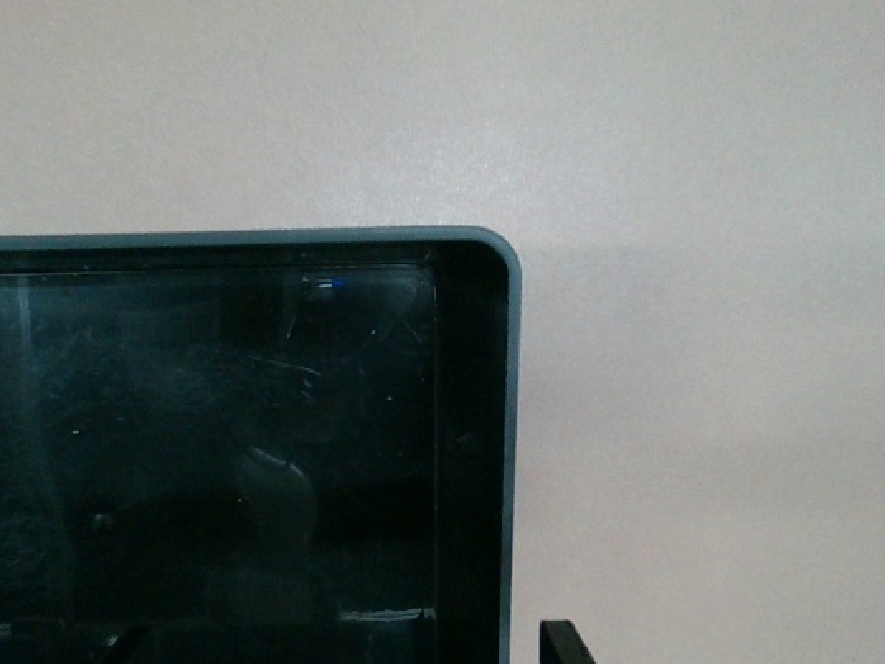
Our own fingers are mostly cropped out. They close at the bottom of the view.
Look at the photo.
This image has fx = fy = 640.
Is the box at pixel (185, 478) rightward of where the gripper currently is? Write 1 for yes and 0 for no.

0

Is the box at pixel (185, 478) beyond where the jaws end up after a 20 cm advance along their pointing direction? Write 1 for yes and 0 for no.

0

